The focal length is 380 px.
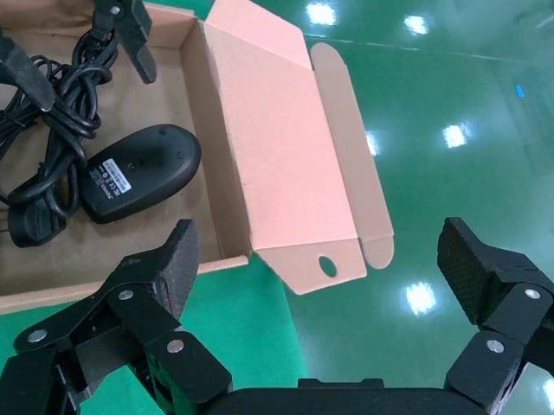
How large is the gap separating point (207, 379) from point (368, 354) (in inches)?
14.11

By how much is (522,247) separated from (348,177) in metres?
0.357

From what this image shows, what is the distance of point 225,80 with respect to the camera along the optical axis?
360 millimetres

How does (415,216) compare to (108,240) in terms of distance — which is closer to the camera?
(108,240)

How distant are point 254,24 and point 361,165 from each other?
8.03 inches

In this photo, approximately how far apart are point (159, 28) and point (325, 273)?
280 mm

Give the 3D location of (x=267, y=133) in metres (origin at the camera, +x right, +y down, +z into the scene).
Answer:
(-0.009, -0.074, 0.381)

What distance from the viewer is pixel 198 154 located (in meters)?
0.320

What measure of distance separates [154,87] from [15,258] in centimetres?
19.0

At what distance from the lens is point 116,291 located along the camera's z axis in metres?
0.105

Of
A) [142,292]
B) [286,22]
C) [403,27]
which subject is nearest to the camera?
[142,292]

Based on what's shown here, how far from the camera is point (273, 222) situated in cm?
34.5

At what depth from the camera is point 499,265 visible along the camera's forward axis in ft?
0.363

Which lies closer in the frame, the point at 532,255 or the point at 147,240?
the point at 147,240

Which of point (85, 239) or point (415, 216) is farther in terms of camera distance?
point (415, 216)

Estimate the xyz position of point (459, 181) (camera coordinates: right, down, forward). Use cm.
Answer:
(27.9, -4.0, 56.2)

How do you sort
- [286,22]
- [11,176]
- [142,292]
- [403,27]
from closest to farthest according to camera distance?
[142,292] < [11,176] < [286,22] < [403,27]

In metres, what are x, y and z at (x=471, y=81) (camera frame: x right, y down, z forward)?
(0.355, -0.230, 0.670)

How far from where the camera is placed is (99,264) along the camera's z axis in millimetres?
301

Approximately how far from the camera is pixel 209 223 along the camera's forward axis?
355 millimetres

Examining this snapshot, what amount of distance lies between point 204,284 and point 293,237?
9.2cm

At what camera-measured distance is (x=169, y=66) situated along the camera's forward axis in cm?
38.2

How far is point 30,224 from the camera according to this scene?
264 millimetres
